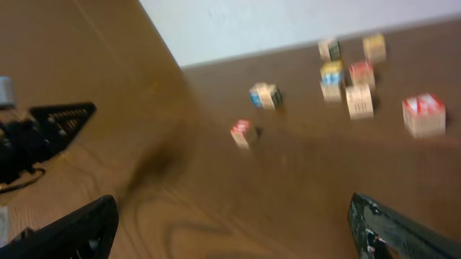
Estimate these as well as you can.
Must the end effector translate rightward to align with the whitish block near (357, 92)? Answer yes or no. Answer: Yes.
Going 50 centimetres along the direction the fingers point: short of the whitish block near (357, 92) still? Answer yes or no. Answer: No.
